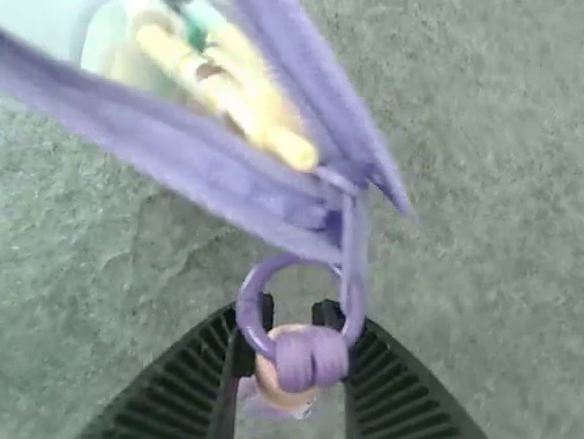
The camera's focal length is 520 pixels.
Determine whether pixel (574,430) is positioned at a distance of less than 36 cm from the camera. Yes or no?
yes
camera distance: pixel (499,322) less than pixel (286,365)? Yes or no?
no
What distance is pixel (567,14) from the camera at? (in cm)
32.8
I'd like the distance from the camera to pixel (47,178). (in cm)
27.2
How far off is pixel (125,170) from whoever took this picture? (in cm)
27.7
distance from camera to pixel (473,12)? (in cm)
32.0
